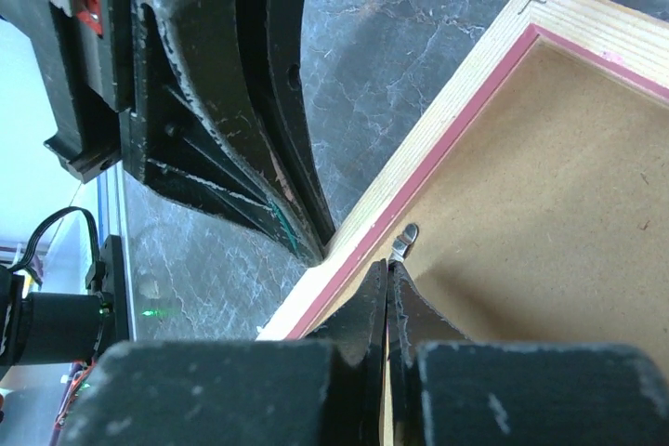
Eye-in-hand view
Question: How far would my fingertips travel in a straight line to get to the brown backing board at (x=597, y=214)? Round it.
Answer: 7 cm.

